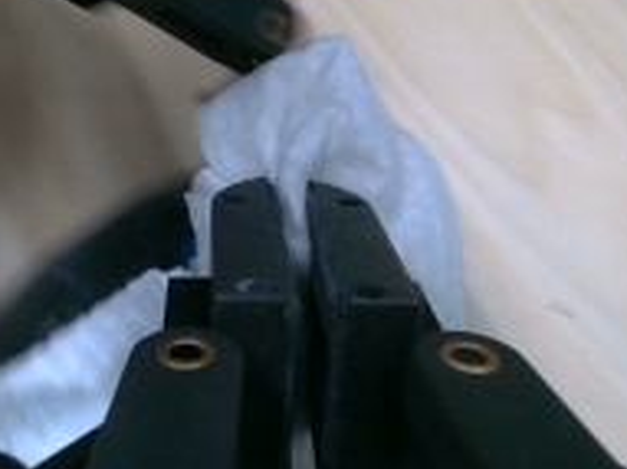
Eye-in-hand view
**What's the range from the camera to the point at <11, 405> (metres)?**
roughly 0.084 metres

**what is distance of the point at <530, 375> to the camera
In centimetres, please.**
roughly 6.6 centimetres

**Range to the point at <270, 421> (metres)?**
roughly 0.074 metres

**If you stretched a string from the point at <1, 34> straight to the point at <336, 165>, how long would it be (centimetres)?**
roughly 13.0 centimetres

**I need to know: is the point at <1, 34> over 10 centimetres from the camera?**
yes

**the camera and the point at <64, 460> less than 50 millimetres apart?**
no

